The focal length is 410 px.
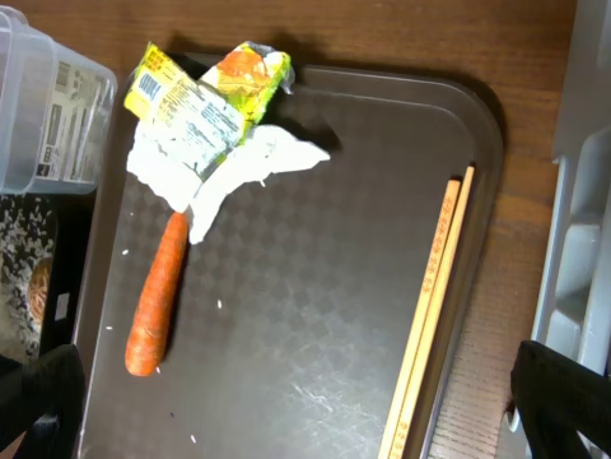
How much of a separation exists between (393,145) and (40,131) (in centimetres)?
25.7

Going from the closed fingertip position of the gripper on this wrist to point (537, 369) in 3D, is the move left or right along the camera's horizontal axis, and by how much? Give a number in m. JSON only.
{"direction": "right", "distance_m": 0.048}

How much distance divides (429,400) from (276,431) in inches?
4.51

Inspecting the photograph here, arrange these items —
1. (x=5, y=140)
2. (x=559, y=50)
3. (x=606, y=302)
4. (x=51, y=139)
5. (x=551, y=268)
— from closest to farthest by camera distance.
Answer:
(x=606, y=302), (x=551, y=268), (x=559, y=50), (x=5, y=140), (x=51, y=139)

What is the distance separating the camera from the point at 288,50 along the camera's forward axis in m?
0.302

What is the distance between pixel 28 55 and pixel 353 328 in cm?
29.3

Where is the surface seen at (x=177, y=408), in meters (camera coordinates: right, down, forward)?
(-0.104, 0.145, 0.334)

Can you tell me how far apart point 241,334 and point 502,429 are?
184mm

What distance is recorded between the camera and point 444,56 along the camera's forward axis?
26.3cm

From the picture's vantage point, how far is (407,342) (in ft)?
0.877

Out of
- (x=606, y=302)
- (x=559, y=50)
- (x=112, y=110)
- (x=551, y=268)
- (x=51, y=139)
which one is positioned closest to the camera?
(x=606, y=302)

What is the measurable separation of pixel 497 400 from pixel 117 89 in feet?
1.225

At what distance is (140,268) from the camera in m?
0.346

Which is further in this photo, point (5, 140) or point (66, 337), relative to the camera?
point (66, 337)

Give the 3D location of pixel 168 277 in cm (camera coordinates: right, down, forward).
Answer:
(-10.6, 3.7, 31.8)

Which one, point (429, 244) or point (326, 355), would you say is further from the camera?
point (326, 355)

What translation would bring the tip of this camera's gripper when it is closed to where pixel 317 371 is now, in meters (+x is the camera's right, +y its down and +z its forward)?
(0.009, 0.065, 0.195)

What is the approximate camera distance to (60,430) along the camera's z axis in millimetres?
83

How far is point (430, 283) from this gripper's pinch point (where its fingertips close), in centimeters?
18.4

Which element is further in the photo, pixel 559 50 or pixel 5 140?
pixel 5 140

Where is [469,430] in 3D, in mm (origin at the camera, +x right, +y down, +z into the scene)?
(102, 125, 257)

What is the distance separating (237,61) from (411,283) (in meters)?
0.189

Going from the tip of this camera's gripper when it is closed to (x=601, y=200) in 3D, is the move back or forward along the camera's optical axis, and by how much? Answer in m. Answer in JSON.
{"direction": "forward", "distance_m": 0.079}

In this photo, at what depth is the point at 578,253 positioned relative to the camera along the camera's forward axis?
0.182 meters

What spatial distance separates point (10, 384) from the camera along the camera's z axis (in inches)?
2.85

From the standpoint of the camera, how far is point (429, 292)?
261 millimetres

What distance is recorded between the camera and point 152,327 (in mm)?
316
